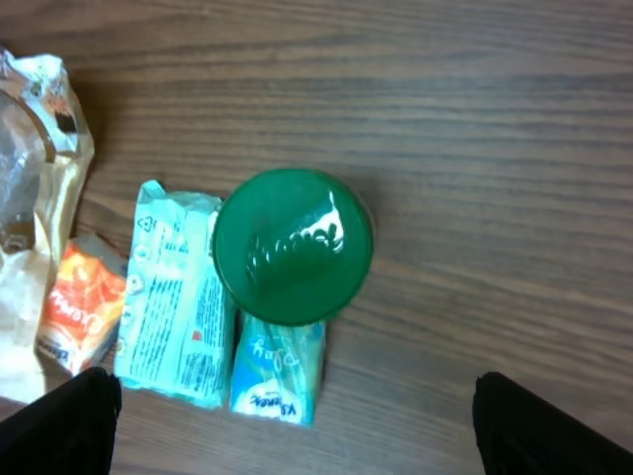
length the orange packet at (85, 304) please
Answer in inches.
3.2 inches
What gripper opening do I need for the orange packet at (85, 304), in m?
0.045 meters
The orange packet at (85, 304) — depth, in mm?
254 millimeters
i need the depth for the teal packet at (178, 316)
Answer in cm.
24.9 centimeters
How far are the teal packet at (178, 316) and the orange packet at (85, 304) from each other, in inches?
2.3 inches
